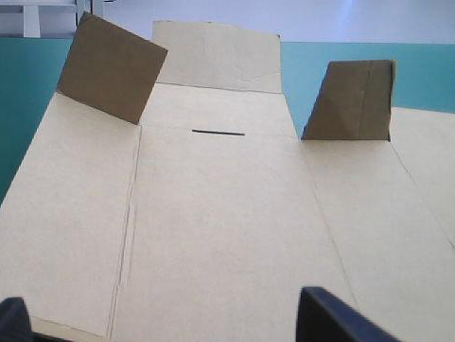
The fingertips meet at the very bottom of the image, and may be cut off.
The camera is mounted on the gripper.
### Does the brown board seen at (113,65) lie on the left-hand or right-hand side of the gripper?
Confirmed: left.

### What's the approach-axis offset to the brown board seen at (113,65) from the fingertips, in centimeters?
Looks like 42.6 cm.

